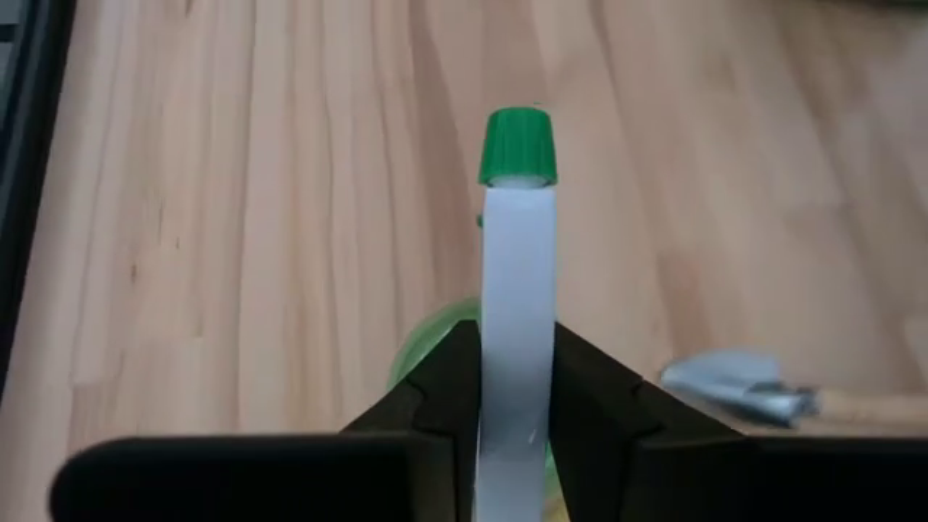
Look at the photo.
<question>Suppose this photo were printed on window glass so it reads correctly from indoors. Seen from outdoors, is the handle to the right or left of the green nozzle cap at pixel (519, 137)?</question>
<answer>left</answer>
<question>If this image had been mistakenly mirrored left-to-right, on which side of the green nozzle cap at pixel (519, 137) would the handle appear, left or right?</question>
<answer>left</answer>
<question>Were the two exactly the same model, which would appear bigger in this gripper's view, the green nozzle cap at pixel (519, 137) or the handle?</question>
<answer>the green nozzle cap</answer>
